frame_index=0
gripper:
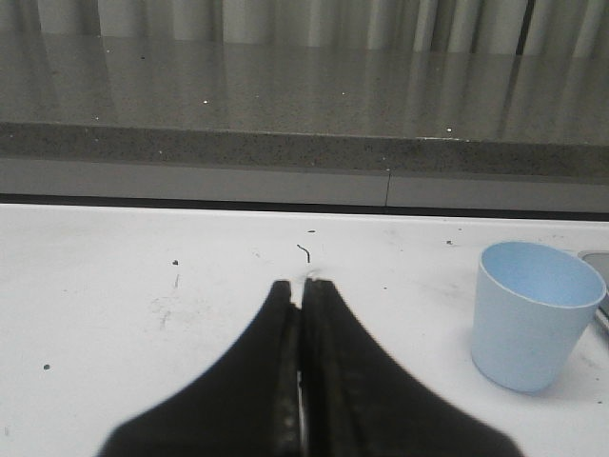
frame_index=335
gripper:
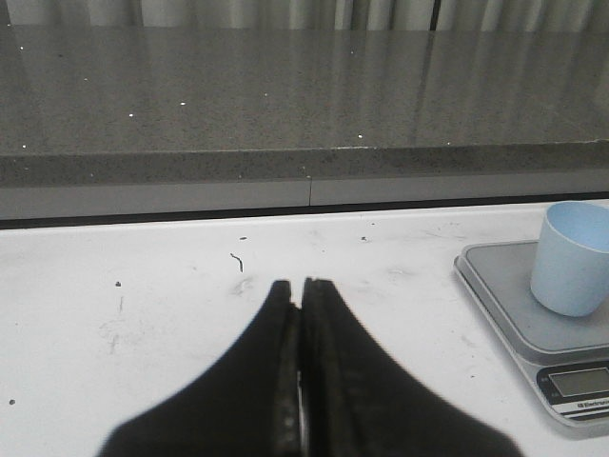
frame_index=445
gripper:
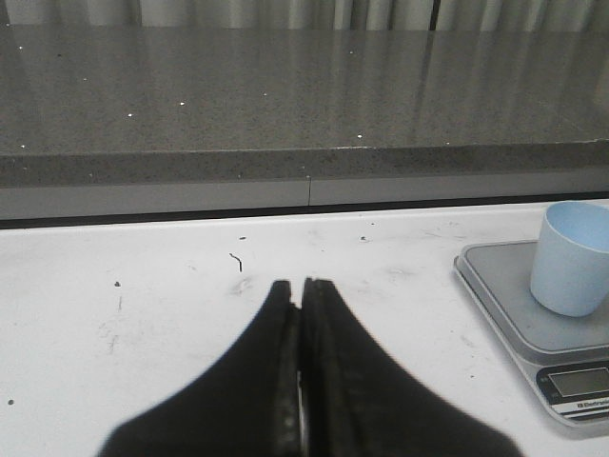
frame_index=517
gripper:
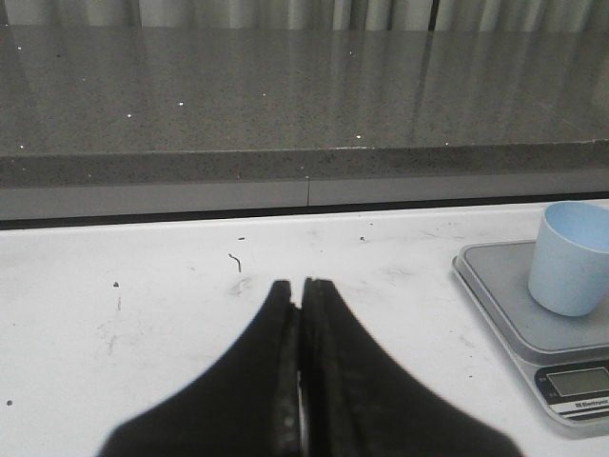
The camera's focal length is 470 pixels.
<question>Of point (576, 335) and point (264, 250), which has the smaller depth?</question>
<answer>point (576, 335)</answer>
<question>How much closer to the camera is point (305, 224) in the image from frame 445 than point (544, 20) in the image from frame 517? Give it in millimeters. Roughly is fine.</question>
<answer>606</answer>
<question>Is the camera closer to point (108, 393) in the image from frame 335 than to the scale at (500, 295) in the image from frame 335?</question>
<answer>yes</answer>
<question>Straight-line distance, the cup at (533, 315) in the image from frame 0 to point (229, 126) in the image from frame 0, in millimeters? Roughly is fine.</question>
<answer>356</answer>
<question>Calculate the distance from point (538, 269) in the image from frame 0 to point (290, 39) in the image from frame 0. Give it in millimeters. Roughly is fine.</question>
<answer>889</answer>
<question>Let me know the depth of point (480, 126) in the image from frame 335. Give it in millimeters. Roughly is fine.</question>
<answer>632</answer>
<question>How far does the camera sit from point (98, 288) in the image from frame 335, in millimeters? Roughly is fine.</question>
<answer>478</answer>
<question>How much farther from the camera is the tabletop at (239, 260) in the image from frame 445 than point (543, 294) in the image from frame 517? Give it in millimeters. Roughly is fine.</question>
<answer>105</answer>
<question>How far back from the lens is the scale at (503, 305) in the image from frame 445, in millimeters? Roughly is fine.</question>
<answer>427</answer>
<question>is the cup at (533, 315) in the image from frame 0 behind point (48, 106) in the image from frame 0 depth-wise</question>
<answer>no</answer>
